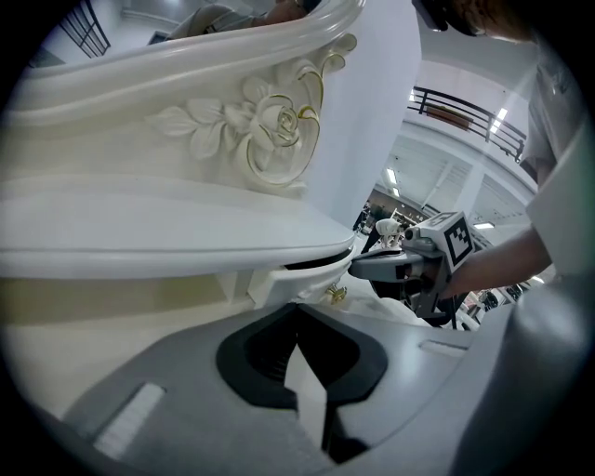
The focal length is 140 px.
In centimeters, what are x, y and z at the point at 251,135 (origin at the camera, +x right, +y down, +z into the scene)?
(-5.3, -11.7, 14.0)

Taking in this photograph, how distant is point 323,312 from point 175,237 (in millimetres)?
98

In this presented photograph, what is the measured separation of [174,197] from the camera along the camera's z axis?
0.101 metres

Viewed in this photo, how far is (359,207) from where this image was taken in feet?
2.088

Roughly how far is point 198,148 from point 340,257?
0.638 feet

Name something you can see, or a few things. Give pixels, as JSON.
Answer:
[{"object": "small gold knob", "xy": [335, 293]}]

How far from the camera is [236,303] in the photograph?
0.127 meters

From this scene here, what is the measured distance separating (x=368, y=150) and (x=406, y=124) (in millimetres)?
2864

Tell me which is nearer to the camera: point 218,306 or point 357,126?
point 218,306

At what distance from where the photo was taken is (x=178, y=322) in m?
0.087

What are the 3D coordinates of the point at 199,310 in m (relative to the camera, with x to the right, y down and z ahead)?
(-0.091, 0.071, 0.106)

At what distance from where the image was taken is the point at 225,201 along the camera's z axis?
117mm

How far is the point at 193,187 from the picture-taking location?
119 mm

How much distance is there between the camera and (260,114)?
0.129 metres

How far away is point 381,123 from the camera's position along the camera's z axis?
1.175 feet

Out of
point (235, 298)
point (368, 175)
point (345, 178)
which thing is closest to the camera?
point (235, 298)

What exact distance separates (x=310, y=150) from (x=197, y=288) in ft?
0.828

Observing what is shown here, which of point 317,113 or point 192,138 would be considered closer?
point 192,138
